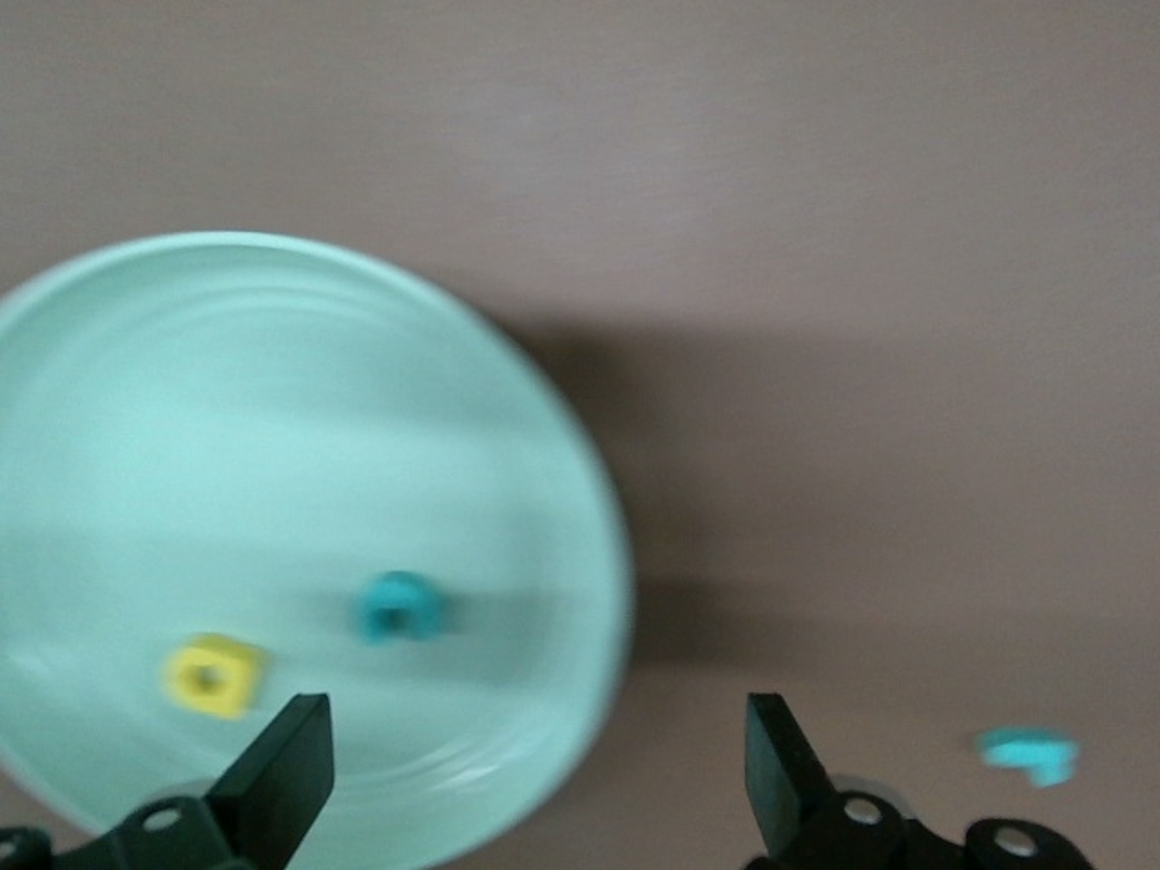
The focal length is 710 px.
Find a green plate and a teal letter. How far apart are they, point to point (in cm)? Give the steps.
Green plate: at (274, 454), depth ≈ 20.5 cm
Teal letter: at (399, 606), depth ≈ 21.4 cm
Offset in the image plane ≈ 5.8 cm
Depth offset = 21.4 − 20.5 = 0.9 cm
Total distance = √(offset in the image plane² + depth offset²) = √(5.8² + 0.9²) = 5.9 cm
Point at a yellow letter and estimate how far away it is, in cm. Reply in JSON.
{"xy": [212, 675], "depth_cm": 22.2}
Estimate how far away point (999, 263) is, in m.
0.197
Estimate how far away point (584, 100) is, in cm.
18.7
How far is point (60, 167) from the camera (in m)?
0.191
